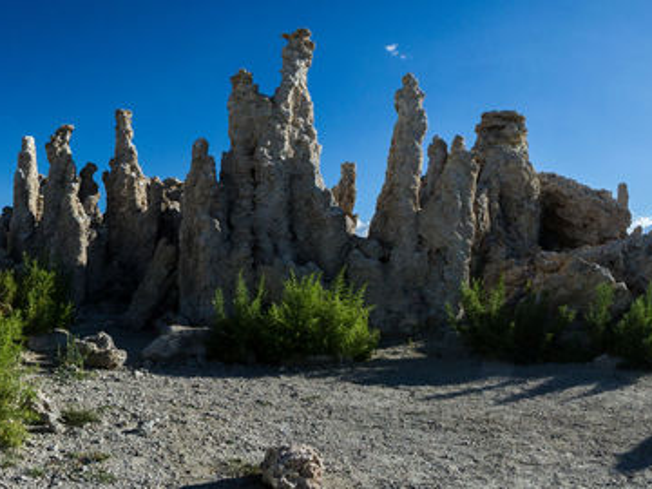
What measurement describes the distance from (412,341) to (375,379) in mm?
3537

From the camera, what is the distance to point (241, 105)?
15.9 meters

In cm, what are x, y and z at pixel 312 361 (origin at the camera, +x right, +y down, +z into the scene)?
(-26, 206, 1158)

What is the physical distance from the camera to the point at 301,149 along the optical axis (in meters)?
16.0

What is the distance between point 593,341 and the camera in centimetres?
1272

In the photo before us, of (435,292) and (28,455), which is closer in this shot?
(28,455)

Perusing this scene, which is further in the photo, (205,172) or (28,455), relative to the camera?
(205,172)

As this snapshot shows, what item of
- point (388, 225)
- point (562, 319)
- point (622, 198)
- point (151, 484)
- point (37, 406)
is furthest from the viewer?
point (622, 198)

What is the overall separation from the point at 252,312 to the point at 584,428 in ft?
18.2

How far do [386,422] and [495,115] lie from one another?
43.5 ft

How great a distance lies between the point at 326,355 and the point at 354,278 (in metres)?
3.36

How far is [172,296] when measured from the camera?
51.2ft

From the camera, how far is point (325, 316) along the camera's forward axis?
11.5 metres

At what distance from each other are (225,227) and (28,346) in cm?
502

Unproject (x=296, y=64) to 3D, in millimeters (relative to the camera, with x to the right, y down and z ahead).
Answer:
(-771, -4518, 16438)

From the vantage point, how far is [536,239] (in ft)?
61.2

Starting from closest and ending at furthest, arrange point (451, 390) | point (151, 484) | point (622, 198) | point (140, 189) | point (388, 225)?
point (151, 484) → point (451, 390) → point (388, 225) → point (140, 189) → point (622, 198)

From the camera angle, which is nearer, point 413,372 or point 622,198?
point 413,372

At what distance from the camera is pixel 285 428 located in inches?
306

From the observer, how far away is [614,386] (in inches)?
424

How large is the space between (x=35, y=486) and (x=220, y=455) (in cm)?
188

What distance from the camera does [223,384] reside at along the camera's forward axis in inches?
394

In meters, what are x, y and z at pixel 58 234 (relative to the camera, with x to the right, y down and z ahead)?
(-7.15, -0.27, 16.97)
